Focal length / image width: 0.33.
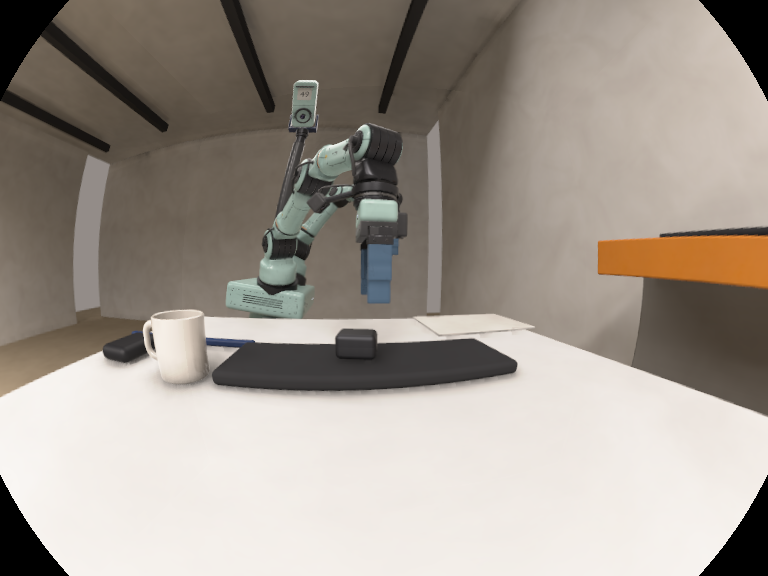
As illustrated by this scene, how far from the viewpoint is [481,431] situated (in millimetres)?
212

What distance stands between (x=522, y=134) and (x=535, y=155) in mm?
242

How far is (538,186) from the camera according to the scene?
1402mm

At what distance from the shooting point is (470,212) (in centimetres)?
238.3

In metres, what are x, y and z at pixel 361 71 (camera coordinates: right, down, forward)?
(-0.257, -2.470, 2.199)

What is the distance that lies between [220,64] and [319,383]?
337.0 centimetres

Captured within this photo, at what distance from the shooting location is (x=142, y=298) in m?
3.169

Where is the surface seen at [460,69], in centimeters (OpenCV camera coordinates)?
(85.4, -243.9, 205.1)

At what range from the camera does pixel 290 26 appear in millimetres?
1373

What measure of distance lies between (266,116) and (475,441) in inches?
168.35

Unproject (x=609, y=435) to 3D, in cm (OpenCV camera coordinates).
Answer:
(22.5, 14.7, 15.5)

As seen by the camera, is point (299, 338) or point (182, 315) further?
point (299, 338)

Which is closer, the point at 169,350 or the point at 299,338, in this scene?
the point at 169,350

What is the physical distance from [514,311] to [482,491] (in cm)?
183.1

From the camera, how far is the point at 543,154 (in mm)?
1299

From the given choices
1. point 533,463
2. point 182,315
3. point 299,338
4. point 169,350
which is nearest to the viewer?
point 533,463

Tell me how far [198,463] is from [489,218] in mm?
2314

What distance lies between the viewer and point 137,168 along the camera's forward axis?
290.3 cm

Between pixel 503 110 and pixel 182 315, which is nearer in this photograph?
pixel 182 315

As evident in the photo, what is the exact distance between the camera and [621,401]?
0.204 meters

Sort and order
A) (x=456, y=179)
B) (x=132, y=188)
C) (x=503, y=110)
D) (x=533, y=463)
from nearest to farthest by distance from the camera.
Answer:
(x=533, y=463) < (x=503, y=110) < (x=456, y=179) < (x=132, y=188)

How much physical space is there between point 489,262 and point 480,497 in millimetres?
2157

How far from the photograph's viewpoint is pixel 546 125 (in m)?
1.205
